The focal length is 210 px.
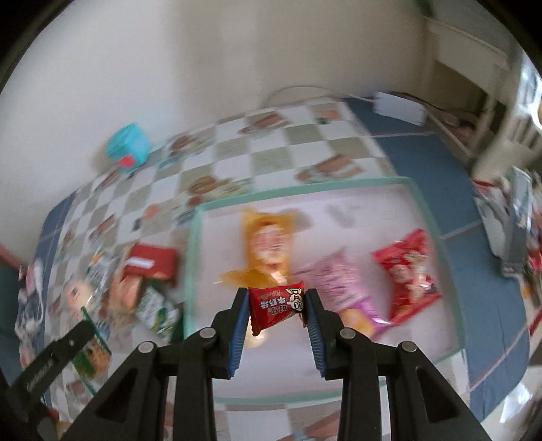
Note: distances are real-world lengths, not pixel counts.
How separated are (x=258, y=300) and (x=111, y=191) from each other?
1.574 ft

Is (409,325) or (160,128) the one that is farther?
(160,128)

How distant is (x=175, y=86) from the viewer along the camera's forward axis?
31.6 cm

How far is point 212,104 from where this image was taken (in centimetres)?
37.8

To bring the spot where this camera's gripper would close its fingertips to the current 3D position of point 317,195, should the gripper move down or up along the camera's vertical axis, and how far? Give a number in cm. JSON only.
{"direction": "up", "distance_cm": 9.3}

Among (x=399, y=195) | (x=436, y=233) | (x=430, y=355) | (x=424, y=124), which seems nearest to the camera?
(x=430, y=355)

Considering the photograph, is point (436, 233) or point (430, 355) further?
point (436, 233)

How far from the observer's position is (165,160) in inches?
14.75

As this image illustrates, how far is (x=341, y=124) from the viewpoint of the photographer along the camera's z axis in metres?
0.35

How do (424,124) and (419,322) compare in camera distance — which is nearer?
(419,322)

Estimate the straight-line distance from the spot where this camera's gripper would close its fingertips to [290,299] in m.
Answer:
0.02

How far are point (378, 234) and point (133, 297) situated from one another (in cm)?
32.5

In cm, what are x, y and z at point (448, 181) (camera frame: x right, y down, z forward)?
(30.0, -9.9, 25.8)

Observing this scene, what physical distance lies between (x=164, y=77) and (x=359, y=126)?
415 millimetres

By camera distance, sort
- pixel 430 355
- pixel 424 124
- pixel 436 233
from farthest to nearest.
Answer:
pixel 424 124, pixel 436 233, pixel 430 355

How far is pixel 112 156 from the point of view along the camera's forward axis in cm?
33.1

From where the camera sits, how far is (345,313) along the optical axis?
0.543 ft

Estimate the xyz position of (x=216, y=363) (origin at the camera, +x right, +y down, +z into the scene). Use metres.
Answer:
(-0.021, 0.045, 0.064)

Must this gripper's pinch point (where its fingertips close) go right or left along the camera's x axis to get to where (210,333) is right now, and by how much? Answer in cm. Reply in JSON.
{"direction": "left", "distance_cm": 2.7}

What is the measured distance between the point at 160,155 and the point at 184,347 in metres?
0.45

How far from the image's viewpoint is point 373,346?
0.07 metres

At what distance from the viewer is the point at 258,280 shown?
194 mm

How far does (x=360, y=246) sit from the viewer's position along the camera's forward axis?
23.2 cm

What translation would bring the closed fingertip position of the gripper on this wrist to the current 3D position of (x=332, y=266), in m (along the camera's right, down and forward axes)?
(0.053, -0.011, 0.062)

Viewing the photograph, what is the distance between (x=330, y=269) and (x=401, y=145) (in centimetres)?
29.9

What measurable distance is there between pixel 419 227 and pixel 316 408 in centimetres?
24.9

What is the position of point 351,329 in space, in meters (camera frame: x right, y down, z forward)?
(0.031, 0.037, 0.077)
